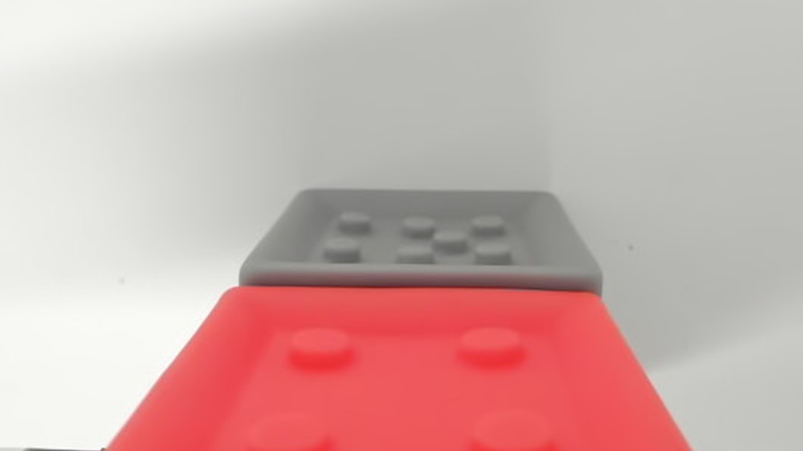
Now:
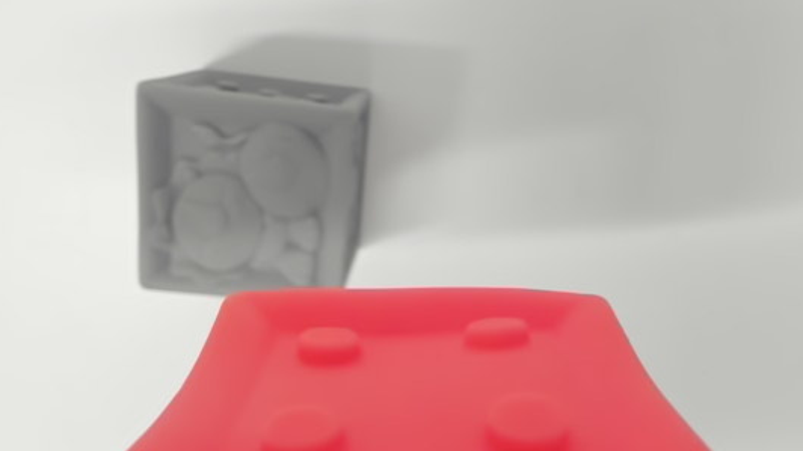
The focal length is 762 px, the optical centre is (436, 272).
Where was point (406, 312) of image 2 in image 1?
moved
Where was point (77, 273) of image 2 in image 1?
out of view
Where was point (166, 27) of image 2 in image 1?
[250, 136]
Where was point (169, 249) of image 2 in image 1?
out of view
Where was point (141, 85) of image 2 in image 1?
[248, 270]
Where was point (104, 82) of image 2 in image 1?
[166, 220]
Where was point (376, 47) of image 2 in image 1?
[561, 133]
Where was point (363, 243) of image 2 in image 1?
hidden
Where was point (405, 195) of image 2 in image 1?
hidden
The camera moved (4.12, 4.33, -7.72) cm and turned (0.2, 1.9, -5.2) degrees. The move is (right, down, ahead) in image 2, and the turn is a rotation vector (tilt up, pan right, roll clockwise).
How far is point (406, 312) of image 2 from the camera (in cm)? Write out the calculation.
Match in image 1: it moved, so can't triangulate
Estimated depth: about 9.8 cm
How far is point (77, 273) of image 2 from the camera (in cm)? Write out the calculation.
Match in image 1: out of view, so can't triangulate
Estimated depth: about 25.7 cm
